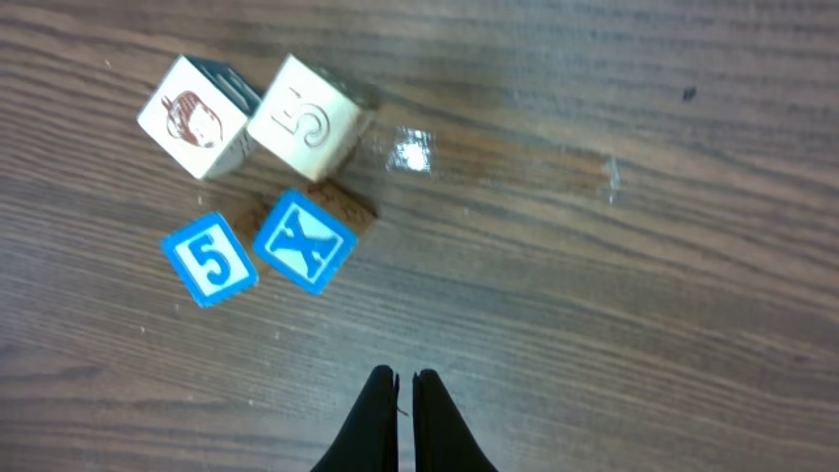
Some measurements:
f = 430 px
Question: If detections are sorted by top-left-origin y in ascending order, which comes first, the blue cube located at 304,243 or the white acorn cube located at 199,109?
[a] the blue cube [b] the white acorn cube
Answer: [b]

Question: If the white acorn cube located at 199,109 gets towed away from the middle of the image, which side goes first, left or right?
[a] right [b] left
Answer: [b]

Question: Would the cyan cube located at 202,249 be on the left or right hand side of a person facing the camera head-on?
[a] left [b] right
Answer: [b]

